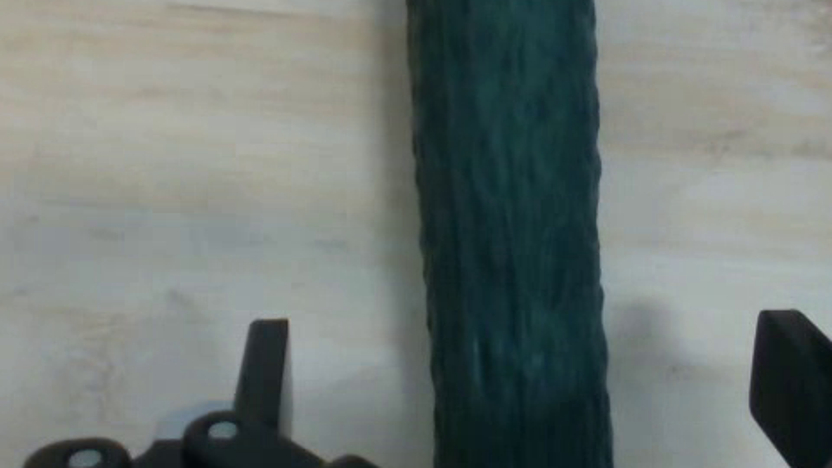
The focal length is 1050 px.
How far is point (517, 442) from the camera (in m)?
0.20
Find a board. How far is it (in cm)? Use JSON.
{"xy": [52, 71], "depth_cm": 24.2}
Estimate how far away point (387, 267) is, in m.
0.23
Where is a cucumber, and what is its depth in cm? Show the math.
Pixel: (510, 156)
Endpoints: (414, 163), (598, 155)
Apparent size = sqrt((598 - 414)^2 + (163 - 155)^2) = 184 px
Physical size ≈ 3.7 cm
Distance = focal length * physical size / apparent size = 1050 * 3.7 / 184 = 21.1 cm
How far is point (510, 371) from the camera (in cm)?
20.1
